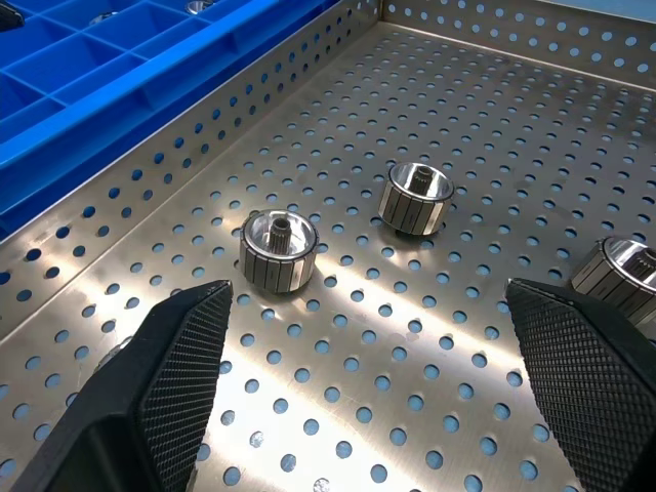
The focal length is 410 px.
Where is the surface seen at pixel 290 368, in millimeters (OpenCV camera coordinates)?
(-14, 56, 185)

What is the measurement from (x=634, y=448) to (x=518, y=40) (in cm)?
37.2

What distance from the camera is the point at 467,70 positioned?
13.46 inches

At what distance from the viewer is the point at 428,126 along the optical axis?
0.294 metres

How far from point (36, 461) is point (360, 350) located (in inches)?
5.92

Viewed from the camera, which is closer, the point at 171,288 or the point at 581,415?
the point at 581,415

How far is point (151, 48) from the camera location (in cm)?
30.2

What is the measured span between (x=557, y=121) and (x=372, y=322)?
0.220 m

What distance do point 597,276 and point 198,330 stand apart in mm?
188

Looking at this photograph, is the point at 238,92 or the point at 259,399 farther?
the point at 238,92

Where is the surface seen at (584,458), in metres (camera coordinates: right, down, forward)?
(0.047, 0.039, 0.072)

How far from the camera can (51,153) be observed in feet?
0.698

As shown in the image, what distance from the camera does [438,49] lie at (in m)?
0.362

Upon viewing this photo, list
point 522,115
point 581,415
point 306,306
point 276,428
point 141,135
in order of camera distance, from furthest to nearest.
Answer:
point 522,115 → point 141,135 → point 306,306 → point 276,428 → point 581,415

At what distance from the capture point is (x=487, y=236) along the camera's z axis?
0.231 meters

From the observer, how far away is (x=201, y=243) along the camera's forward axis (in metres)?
0.230

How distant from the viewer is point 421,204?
20.8 cm

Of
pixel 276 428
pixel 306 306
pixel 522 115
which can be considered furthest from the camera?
pixel 522 115

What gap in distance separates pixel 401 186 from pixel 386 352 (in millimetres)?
89

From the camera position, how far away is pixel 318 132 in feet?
0.953

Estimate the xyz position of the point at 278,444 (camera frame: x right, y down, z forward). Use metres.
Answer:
(-0.017, 0.082, 0.165)

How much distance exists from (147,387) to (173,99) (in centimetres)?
24.2

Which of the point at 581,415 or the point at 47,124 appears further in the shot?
the point at 47,124
